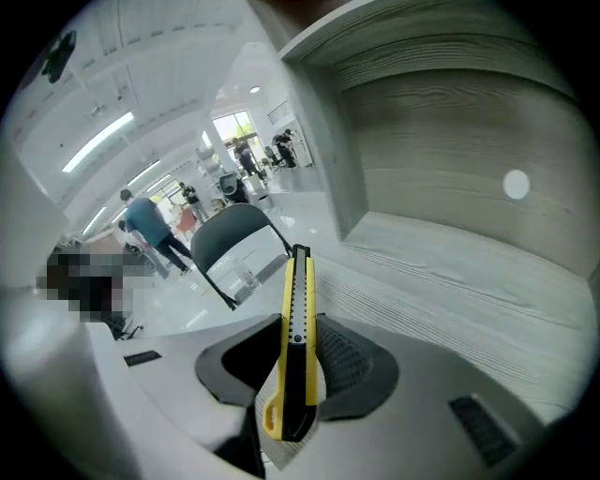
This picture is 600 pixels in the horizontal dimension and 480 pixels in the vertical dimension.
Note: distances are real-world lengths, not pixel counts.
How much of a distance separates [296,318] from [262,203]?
309.0 cm

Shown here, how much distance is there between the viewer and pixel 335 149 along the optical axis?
8.90 inches

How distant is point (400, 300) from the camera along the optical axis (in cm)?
15.4

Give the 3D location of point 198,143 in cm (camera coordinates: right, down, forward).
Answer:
(-270.5, -269.8, 280.7)

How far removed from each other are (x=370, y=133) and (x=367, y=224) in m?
0.189

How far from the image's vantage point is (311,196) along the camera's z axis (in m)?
2.071

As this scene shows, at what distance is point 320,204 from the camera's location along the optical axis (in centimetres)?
204.5

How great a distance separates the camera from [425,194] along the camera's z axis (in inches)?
8.48

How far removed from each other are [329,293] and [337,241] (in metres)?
0.120

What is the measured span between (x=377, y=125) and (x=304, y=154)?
4327 mm

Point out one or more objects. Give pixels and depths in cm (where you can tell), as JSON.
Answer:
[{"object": "yellow knife", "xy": [301, 301], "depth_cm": 11.1}, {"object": "bench", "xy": [449, 281]}]

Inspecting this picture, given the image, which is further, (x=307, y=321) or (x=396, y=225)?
(x=396, y=225)

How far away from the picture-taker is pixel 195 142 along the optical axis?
2750 mm

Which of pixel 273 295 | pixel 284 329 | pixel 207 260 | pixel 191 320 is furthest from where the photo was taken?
pixel 191 320

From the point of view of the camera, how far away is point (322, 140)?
20.1 centimetres

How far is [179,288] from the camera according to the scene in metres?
1.886

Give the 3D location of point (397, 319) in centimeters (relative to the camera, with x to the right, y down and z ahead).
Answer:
(11.9, 9.0, 13.9)

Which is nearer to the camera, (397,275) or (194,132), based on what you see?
(397,275)
